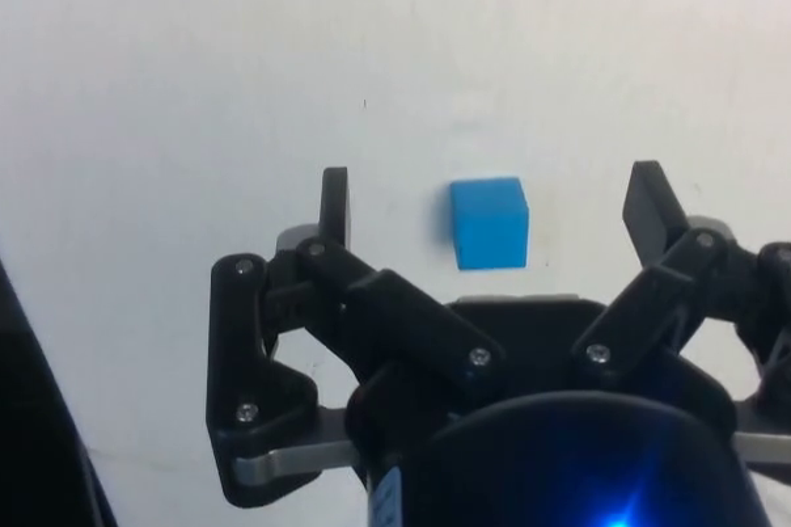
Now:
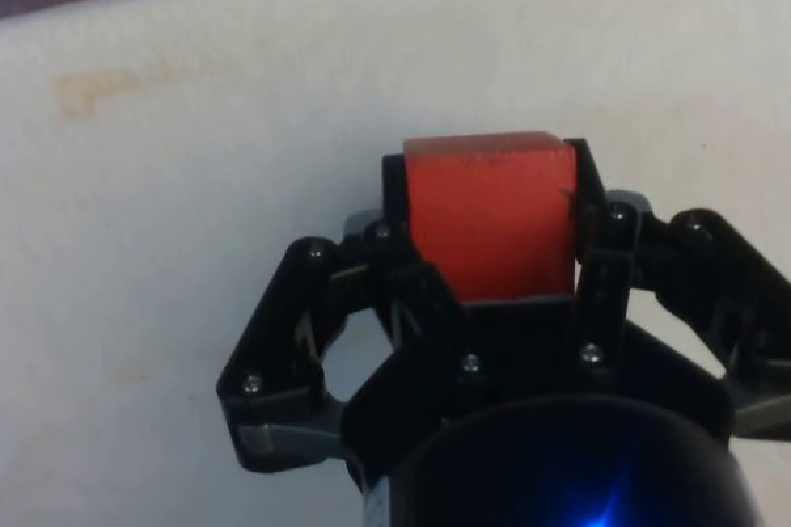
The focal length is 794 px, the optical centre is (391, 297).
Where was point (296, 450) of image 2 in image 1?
moved
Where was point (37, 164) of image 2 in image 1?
out of view
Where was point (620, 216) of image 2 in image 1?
moved
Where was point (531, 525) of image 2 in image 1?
on the gripper
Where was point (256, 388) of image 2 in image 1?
moved
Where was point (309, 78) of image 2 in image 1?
out of view
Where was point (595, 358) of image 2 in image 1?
moved
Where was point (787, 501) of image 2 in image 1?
out of view
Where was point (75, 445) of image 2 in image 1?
out of view
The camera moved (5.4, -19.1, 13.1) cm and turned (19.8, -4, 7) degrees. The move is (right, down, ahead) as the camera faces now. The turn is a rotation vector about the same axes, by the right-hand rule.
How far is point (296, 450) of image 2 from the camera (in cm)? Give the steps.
Match in image 1: it moved, so can't triangulate
Estimated depth ≈ 15.9 cm
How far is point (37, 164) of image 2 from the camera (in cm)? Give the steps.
Match in image 1: out of view, so can't triangulate
Estimated depth ≈ 33.0 cm
